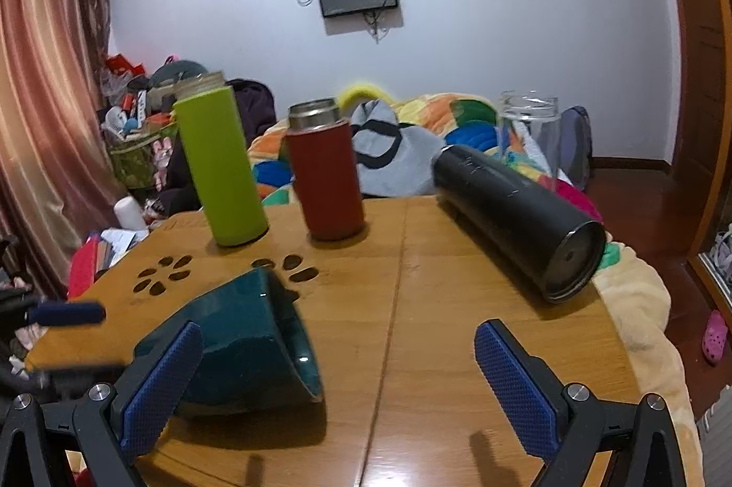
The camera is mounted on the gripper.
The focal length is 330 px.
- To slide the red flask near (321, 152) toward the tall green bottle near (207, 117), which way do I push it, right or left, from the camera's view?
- left
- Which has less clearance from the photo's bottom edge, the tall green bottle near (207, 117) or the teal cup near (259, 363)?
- the teal cup
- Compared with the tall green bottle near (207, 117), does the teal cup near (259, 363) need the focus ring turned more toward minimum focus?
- yes
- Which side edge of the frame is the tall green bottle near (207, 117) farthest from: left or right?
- right
